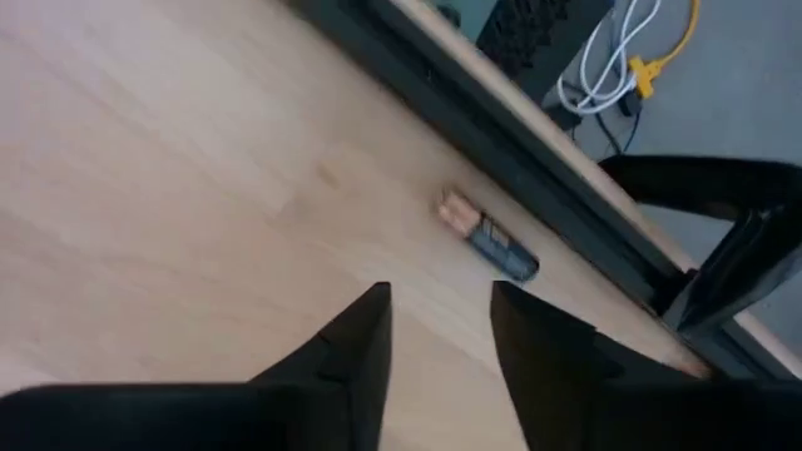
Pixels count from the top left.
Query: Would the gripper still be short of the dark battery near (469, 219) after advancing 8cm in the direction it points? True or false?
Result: False.
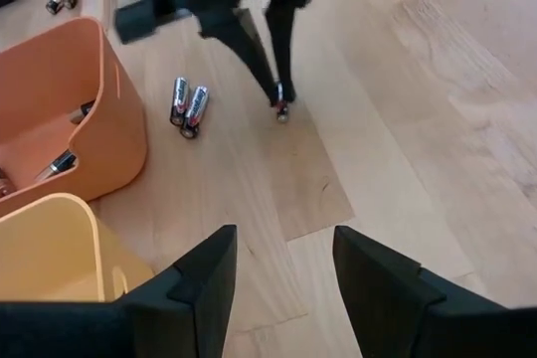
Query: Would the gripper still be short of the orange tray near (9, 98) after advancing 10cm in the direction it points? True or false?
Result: True.
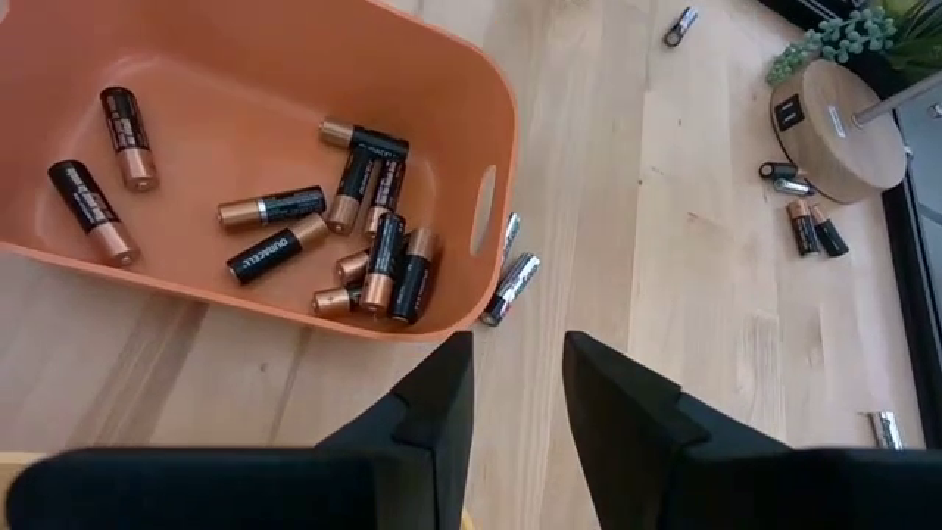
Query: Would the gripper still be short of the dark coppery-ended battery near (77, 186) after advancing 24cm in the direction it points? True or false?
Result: False.
